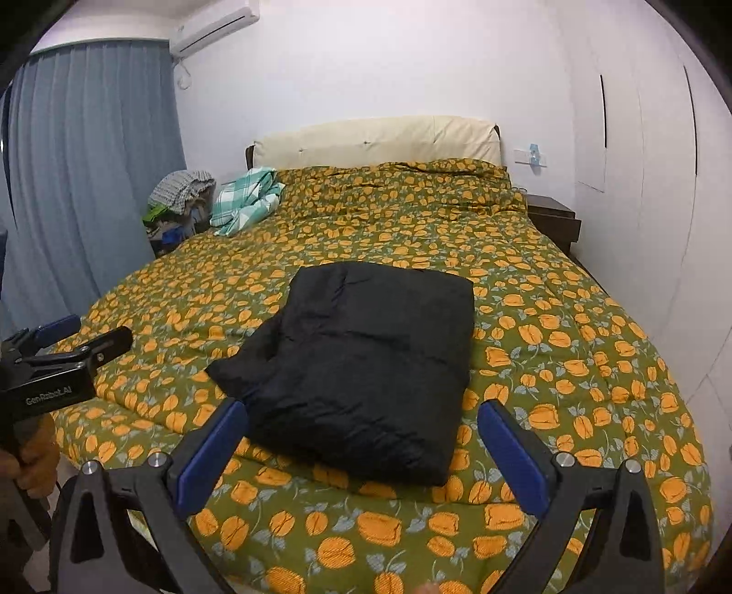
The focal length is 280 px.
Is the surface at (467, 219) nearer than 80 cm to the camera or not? no
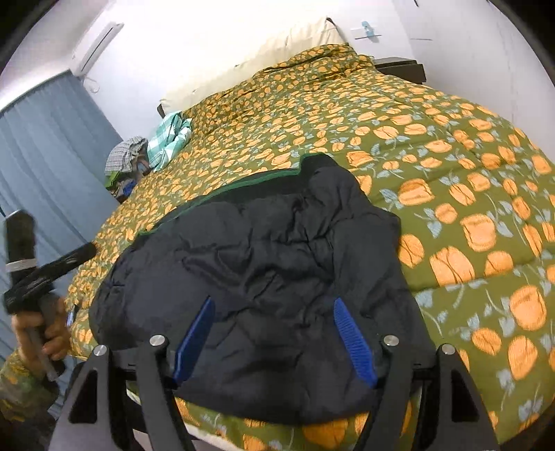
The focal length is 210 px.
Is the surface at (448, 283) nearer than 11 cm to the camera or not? no
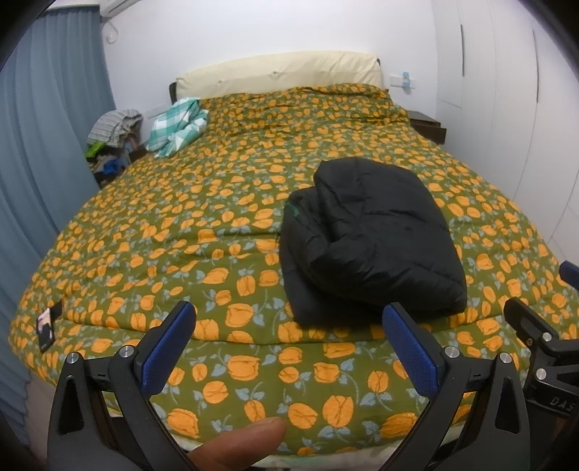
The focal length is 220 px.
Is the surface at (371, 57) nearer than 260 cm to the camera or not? yes
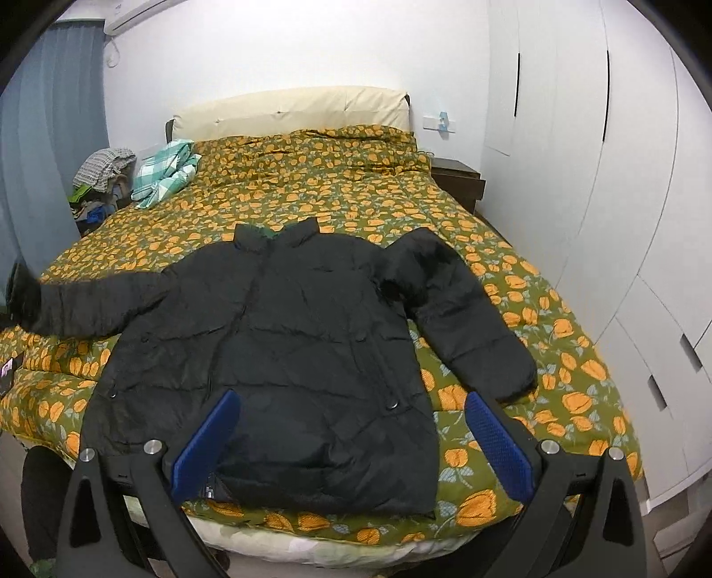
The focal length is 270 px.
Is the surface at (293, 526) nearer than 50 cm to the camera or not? yes
